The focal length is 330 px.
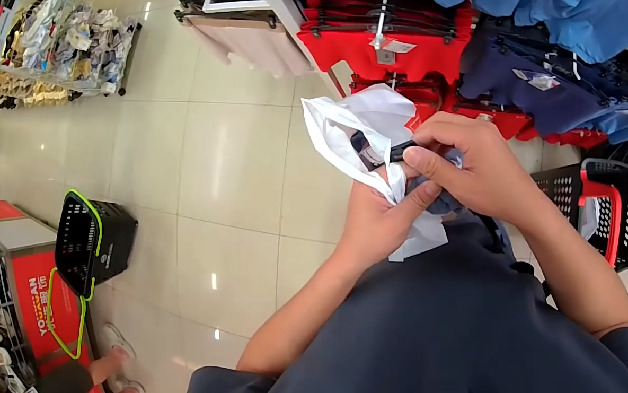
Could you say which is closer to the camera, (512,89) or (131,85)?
(512,89)

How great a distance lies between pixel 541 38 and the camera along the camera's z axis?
475 millimetres

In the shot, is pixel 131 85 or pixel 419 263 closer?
pixel 419 263

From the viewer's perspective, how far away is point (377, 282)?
1.168ft

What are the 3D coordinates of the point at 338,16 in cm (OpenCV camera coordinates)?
(3.8, -35.2, 57.3)

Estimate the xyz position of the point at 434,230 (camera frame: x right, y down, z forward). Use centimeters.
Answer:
(14.0, 4.2, 36.5)

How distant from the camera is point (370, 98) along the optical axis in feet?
1.56

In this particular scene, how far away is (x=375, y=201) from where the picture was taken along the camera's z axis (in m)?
0.31

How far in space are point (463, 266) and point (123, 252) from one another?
1.85 meters

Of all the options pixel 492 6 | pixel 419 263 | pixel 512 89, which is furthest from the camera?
pixel 512 89

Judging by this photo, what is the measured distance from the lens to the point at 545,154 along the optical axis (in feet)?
3.95

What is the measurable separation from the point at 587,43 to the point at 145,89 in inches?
78.77

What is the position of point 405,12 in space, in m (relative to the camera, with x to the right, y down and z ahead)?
(0.161, -0.343, 0.520)

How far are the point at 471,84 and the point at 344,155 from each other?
2.106ft

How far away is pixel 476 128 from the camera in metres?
0.25

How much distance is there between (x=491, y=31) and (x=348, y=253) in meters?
0.54

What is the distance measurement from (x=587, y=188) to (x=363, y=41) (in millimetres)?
714

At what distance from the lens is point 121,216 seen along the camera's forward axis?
151.4 centimetres

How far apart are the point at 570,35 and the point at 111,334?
2577mm

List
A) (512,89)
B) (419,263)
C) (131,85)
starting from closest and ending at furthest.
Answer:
(419,263) → (512,89) → (131,85)

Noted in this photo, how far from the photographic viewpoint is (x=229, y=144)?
1.53 metres

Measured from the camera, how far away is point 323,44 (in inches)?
24.99
